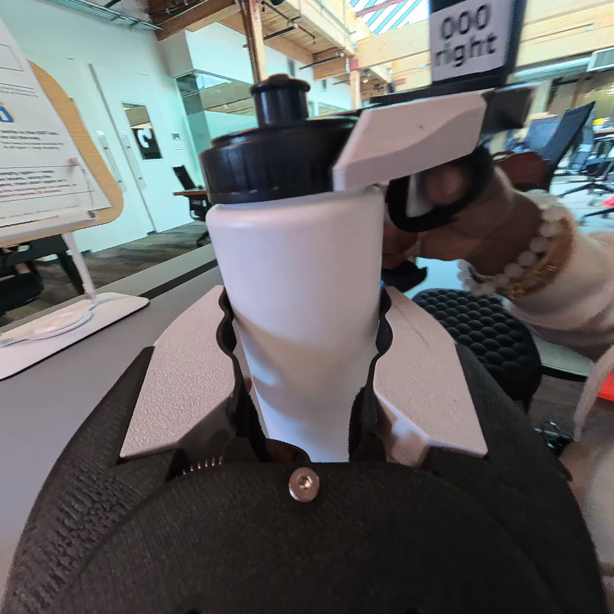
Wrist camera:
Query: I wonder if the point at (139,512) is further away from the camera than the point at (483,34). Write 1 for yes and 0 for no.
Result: 0
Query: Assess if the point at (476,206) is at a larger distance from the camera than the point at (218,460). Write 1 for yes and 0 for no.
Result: 1
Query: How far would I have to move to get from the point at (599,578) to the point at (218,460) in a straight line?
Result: 0.076m
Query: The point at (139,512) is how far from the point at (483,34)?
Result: 0.230m
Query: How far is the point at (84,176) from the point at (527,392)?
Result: 0.648m
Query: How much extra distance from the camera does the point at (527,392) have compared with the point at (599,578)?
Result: 0.179m
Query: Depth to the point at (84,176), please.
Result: 0.416m
